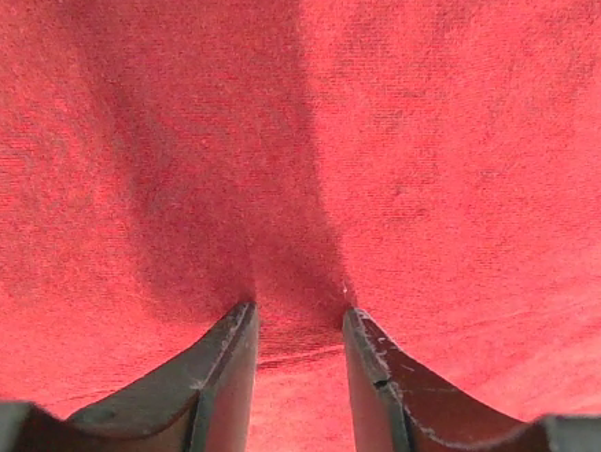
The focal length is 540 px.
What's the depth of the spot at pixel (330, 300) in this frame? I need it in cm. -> 15.1 cm
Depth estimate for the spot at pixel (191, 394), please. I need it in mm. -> 84 mm
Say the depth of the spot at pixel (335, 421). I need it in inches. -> 7.1 in
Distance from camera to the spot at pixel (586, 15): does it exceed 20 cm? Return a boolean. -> false
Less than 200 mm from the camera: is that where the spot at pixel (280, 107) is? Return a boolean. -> true
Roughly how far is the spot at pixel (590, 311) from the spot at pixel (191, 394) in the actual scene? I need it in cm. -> 13.7 cm
